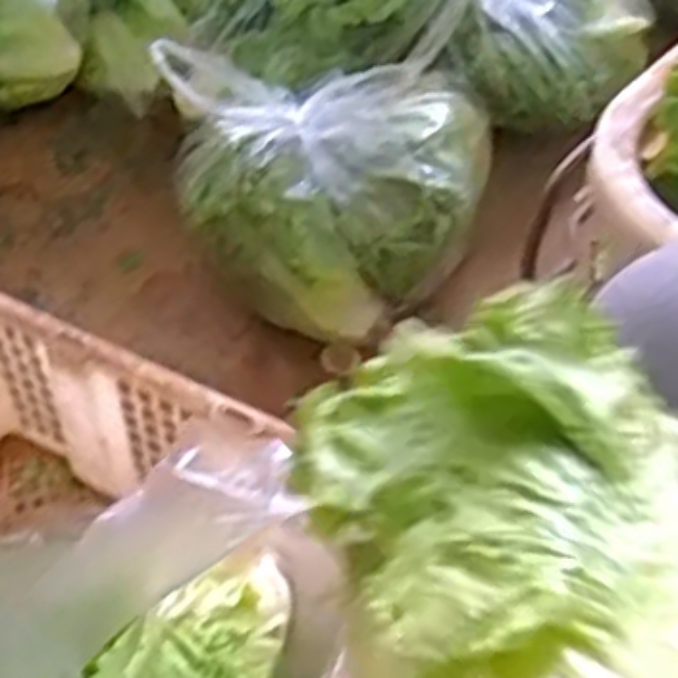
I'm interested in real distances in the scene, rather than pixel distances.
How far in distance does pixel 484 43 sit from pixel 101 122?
15.85 inches

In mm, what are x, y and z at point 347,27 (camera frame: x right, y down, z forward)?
(8, -273, 942)

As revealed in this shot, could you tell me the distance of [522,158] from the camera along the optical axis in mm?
1030

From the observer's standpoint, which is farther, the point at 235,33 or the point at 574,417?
the point at 235,33

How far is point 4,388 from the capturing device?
763mm

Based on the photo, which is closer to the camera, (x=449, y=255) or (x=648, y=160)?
(x=648, y=160)

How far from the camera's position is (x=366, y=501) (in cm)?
30.2

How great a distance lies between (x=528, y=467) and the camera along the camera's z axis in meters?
0.292

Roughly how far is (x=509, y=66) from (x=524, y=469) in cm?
73.4

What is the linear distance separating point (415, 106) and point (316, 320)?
200 millimetres

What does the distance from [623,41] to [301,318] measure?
0.432 metres

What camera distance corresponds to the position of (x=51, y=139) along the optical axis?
1.069 metres

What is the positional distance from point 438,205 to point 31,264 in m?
0.392

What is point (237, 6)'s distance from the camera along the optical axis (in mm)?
1001

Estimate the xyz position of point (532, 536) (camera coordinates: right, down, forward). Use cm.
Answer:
(4.8, 4.8, 27.4)

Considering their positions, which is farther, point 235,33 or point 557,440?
point 235,33

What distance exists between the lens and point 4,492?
0.791 meters

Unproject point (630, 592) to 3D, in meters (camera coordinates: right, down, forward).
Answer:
(0.069, 0.059, 0.263)

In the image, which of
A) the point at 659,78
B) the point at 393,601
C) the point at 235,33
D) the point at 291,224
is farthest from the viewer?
the point at 235,33

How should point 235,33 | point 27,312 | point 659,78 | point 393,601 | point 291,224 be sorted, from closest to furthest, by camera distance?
point 393,601 < point 659,78 < point 27,312 < point 291,224 < point 235,33

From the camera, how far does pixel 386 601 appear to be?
0.916 feet

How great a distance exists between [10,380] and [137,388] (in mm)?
134

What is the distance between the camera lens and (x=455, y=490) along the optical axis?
0.965 feet
